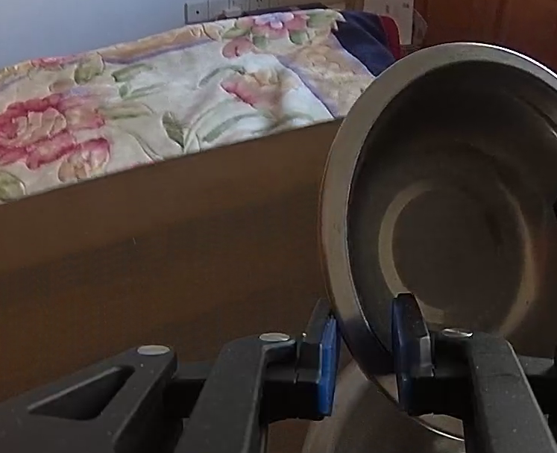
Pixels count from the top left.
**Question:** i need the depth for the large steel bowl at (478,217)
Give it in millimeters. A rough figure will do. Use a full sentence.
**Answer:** The distance between the lens and the large steel bowl at (478,217) is 194 millimetres.

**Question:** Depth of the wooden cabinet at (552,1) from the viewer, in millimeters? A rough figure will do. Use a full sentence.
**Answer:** The picture puts the wooden cabinet at (552,1) at a depth of 1279 millimetres.

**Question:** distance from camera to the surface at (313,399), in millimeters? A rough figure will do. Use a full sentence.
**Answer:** The surface at (313,399) is at a depth of 98 millimetres.

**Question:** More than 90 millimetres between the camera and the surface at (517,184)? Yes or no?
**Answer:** Yes

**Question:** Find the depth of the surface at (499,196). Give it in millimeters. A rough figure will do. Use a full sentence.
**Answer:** The distance from the camera to the surface at (499,196) is 193 millimetres.

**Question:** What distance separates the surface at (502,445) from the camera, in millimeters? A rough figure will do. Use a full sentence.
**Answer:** Relative to the camera, the surface at (502,445) sits at a depth of 64 millimetres.

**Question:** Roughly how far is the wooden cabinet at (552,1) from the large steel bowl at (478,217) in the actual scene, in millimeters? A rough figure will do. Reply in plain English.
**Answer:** Straight-line distance, the wooden cabinet at (552,1) to the large steel bowl at (478,217): 1404 millimetres.

